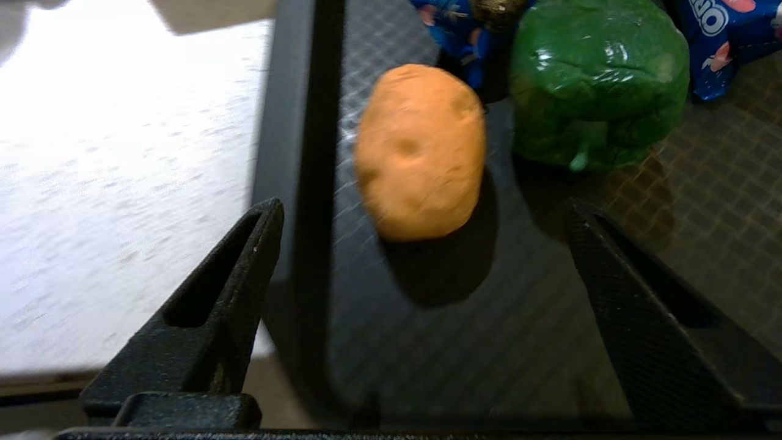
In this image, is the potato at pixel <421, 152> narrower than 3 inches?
Yes.
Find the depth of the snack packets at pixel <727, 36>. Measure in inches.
7.8 inches.
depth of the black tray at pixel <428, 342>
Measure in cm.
19.0 centimeters.
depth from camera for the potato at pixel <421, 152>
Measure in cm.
16.3 centimeters.
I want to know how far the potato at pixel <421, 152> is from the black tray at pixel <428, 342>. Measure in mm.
92 millimeters.
